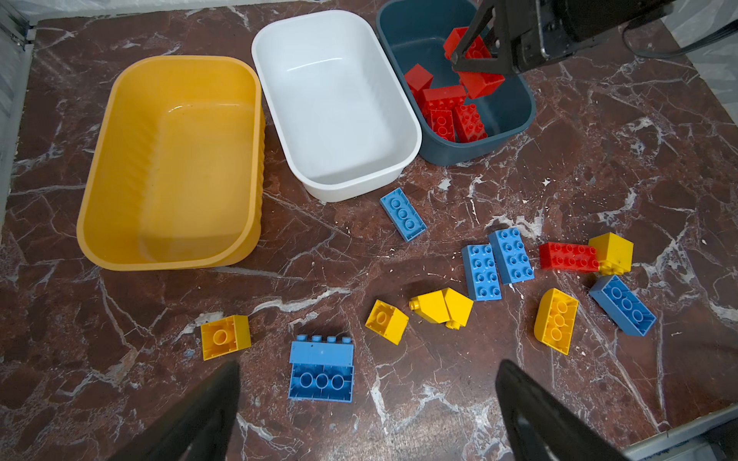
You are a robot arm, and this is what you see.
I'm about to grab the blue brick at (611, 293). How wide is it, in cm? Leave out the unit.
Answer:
4.1
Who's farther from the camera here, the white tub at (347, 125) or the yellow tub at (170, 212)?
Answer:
white tub
